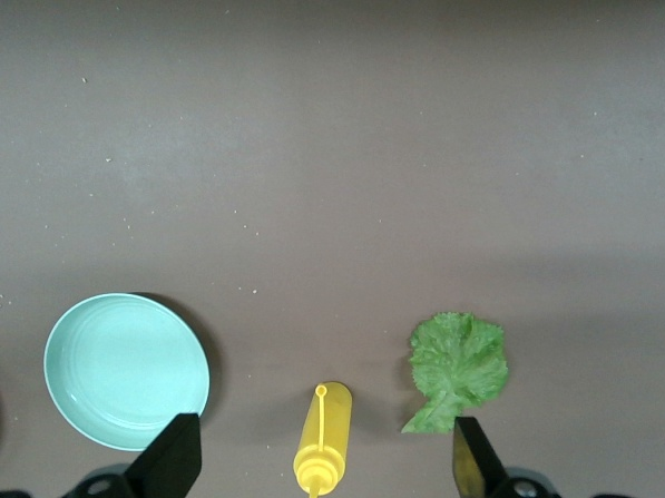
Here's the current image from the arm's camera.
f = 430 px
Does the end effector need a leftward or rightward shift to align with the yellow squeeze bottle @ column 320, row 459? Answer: left
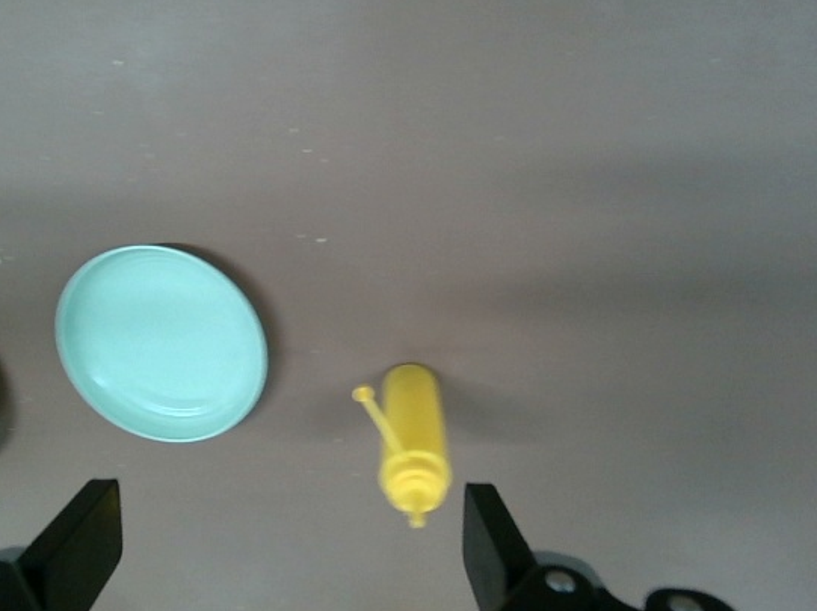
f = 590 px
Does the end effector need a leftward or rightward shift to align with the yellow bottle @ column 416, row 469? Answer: right
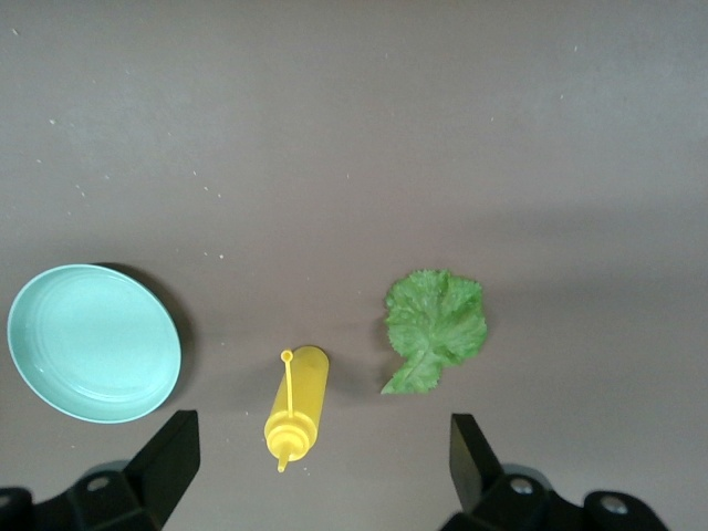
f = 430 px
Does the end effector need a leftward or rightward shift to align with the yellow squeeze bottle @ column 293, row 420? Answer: left
